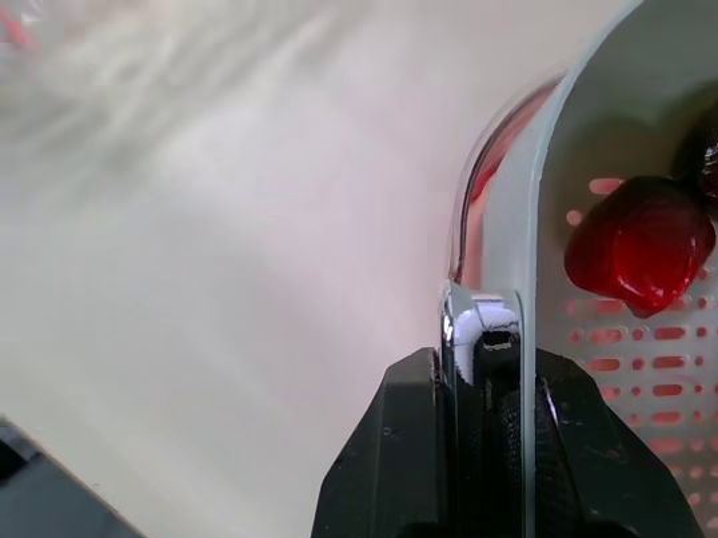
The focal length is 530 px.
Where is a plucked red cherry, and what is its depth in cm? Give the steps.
Location: (638, 247)
Opposite edges: (605, 295), (681, 189)
Size in the image = √((681 - 605)² + (295 - 189)²) = 130 px
Physical size ≈ 3.2 cm
Depth = focal length · physical size / size in the image = 530 · 3.2 / 130 = 13.0 cm
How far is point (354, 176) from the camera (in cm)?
18.5
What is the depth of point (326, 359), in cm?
18.8
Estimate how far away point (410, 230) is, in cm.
18.6
